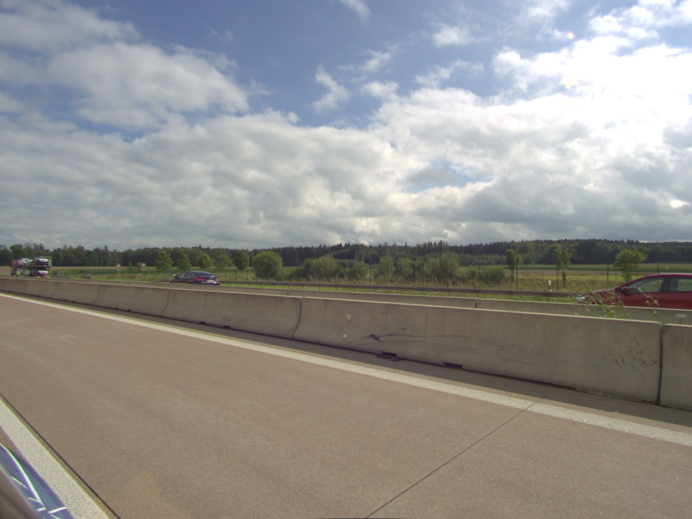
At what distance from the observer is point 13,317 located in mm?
13710

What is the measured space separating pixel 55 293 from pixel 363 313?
776 inches

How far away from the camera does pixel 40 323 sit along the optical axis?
11979 millimetres

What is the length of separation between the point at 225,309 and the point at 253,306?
1222 mm

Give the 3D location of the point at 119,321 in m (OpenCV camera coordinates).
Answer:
(-6.14, 1.65, 12.02)

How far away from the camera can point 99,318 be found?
13.0 meters

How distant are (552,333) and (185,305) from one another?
9661mm

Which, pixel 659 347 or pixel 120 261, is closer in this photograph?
pixel 659 347

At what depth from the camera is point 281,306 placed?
9001 mm

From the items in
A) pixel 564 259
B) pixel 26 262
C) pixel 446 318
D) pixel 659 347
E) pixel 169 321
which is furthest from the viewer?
pixel 26 262

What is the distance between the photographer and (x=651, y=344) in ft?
14.8

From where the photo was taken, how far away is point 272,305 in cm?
921

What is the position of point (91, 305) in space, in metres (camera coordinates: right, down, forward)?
(-9.67, 1.72, 16.89)

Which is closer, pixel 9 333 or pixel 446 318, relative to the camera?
pixel 446 318

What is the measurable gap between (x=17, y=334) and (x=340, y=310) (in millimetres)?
7549

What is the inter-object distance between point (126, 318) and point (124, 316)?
674 mm

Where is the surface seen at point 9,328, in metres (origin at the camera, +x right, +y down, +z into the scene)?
(-8.33, 1.67, 11.09)

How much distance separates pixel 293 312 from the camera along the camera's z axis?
8741mm

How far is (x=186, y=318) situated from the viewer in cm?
1151

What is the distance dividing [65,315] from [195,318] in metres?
5.91

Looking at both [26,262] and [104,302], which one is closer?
[104,302]

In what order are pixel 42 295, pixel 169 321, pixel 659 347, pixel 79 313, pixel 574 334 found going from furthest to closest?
pixel 42 295, pixel 79 313, pixel 169 321, pixel 574 334, pixel 659 347

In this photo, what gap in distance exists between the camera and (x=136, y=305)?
14178mm
